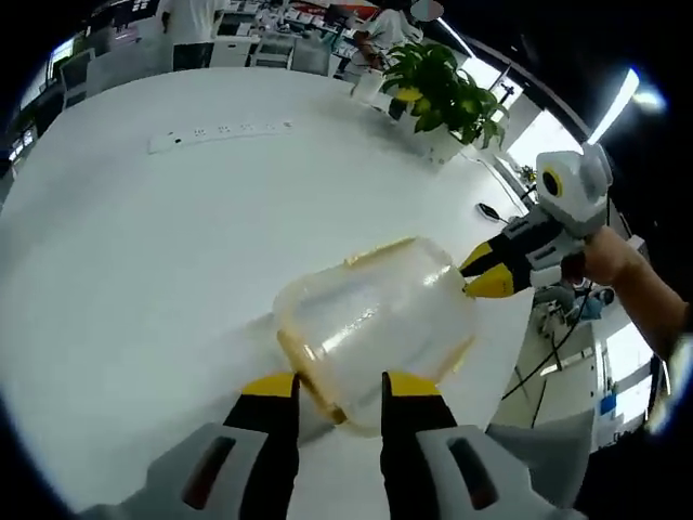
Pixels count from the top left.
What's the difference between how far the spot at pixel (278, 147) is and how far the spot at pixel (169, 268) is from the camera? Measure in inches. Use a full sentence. The distance from the camera to the spot at pixel (278, 147) exceeds that to the spot at pixel (169, 268) by 6.1 inches.
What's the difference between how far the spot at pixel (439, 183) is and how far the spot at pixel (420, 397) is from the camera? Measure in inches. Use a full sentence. The distance from the camera to the spot at pixel (439, 183) exceeds that to the spot at pixel (420, 397) by 16.9 inches.
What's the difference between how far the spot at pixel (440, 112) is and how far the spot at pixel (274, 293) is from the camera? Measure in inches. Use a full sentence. The distance from the camera to the spot at pixel (440, 112) exceeds that to the spot at pixel (274, 293) by 8.9 inches.
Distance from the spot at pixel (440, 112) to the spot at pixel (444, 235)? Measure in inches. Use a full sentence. The 3D distance between the spot at pixel (444, 235) and the spot at pixel (440, 112) comes to 13.0 inches.
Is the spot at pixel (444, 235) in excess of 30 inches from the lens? no
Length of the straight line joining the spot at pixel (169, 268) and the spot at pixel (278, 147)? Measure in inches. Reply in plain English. Straight-line distance, the spot at pixel (169, 268) to the spot at pixel (278, 147): 10.0 inches.
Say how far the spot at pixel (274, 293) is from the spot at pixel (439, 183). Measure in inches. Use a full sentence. The real-world distance between the spot at pixel (274, 293) and the spot at pixel (439, 183) is approximately 19.4 inches.
